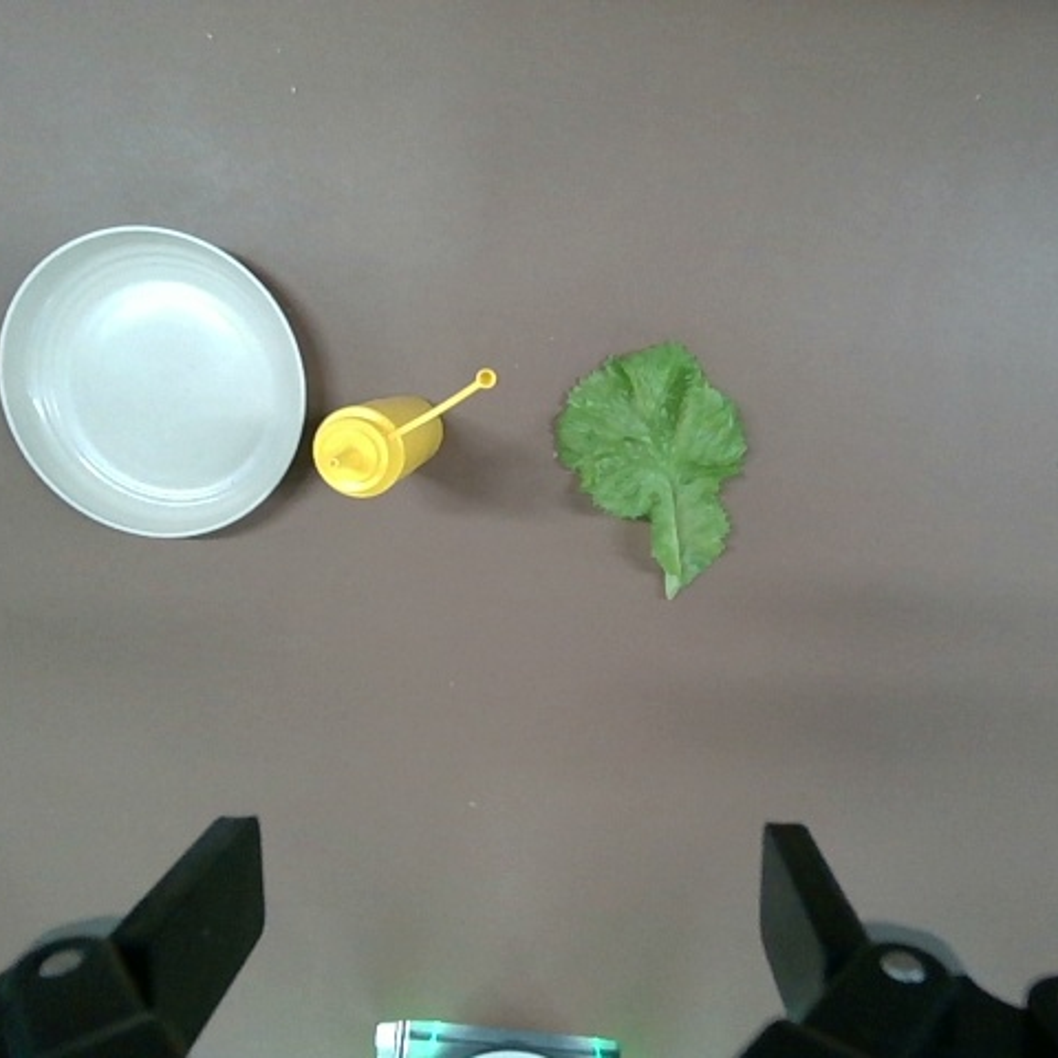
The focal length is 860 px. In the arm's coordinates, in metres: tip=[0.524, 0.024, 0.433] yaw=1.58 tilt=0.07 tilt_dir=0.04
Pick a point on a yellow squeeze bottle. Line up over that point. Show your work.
Yellow squeeze bottle: pixel (373, 441)
Where the gripper would land: (553, 504)
Gap right in the picture ≈ -0.086 m
Gap up in the picture ≈ 0.056 m
Picture right, in the arm's axes = (cos(yaw), sin(yaw)) = (cos(1.58), sin(1.58)) = (-0.009, 1.000)
Picture up, in the arm's axes = (-sin(yaw), cos(yaw)) = (-1.000, -0.009)
Move = gap right × picture right + gap up × picture up = -0.086 × (-0.009, 1.000) + 0.056 × (-1.000, -0.009) = (-0.055, -0.087) m
New position = tip + move = (0.524, 0.024) + (-0.055, -0.087) = (0.469, -0.063) m
Length of the move = √((-0.055)² + (-0.087)²) = 0.103 m
Lined up before the move (within 0.02 m)? 0.103 ≥ 0.02, so no
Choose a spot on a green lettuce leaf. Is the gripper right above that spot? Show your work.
Green lettuce leaf: pixel (651, 439)
Where the gripper would land: (553, 504)
Gap right in the picture ≈ 0.066 m
Gap up in the picture ≈ 0.045 m
Picture right, in the arm's axes = (cos(yaw), sin(yaw)) = (cos(1.58), sin(1.58)) = (-0.009, 1.000)
Picture up, in the arm's axes = (-sin(yaw), cos(yaw)) = (-1.000, -0.009)
Move = gap right × picture right + gap up × picture up = 0.066 × (-0.009, 1.000) + 0.045 × (-1.000, -0.009) = (-0.046, 0.066) m
New position = tip + move = (0.524, 0.024) + (-0.046, 0.066) = (0.478, 0.090) m
Length of the move = √((-0.046)² + 0.066²) = 0.080 m
Lined up (within 0.02 m)? 0.080 ≥ 0.02, so no
